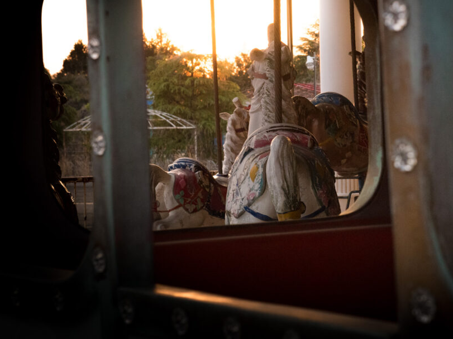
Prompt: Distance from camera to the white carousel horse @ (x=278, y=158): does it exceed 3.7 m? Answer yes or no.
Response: yes

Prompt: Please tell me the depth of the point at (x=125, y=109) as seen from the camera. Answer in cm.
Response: About 283.2 cm.

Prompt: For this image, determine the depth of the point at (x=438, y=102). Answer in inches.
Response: The camera is 101.0 in from the point at (x=438, y=102).

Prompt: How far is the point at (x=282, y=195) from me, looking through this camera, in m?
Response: 4.611 m, roughly.

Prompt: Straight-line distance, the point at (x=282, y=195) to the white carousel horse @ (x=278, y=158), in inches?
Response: I get 6.8 in.

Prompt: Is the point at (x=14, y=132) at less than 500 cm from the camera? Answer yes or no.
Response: yes

